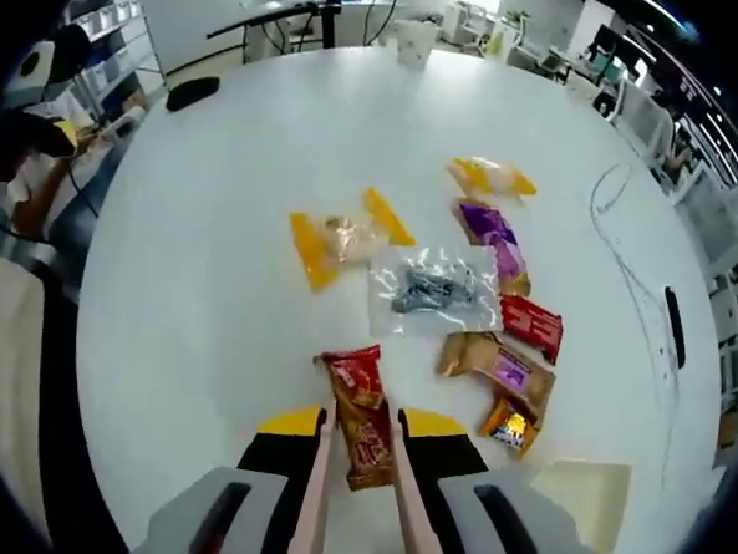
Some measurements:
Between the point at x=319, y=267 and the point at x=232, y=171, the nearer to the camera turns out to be the point at x=319, y=267.
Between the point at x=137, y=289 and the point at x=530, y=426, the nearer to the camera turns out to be the point at x=530, y=426.
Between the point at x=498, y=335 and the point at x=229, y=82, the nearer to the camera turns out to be the point at x=498, y=335.
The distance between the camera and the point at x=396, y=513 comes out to 0.11 m.
